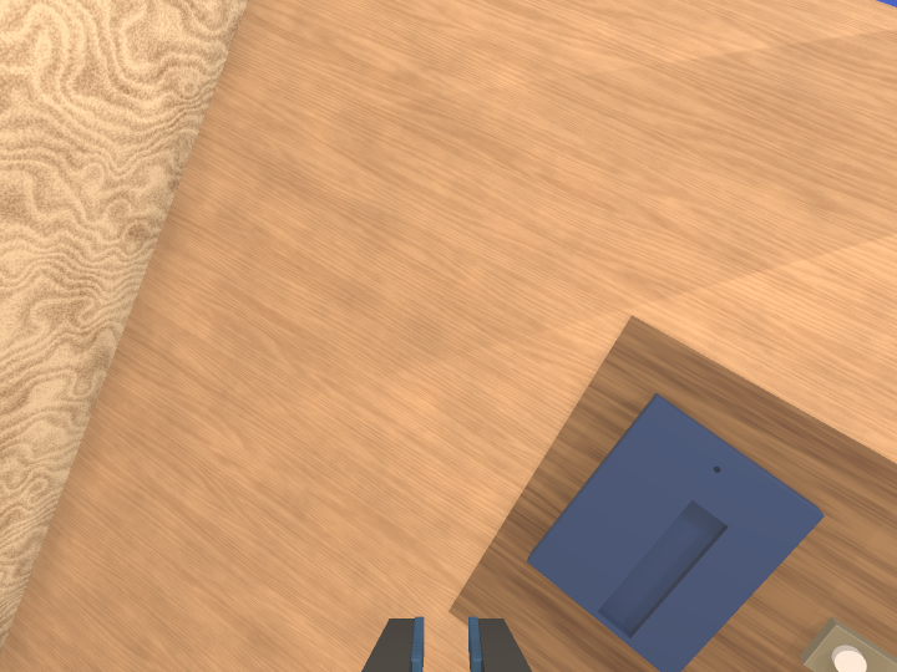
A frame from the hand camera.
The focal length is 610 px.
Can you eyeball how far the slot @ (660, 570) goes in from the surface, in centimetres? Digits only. 0.9
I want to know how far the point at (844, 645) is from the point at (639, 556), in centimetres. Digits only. 13.7
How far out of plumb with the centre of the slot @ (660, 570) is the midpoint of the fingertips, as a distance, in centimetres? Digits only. 11.9
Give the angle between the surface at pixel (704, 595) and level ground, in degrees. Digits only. 0
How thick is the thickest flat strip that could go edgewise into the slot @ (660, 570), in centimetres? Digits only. 2.8
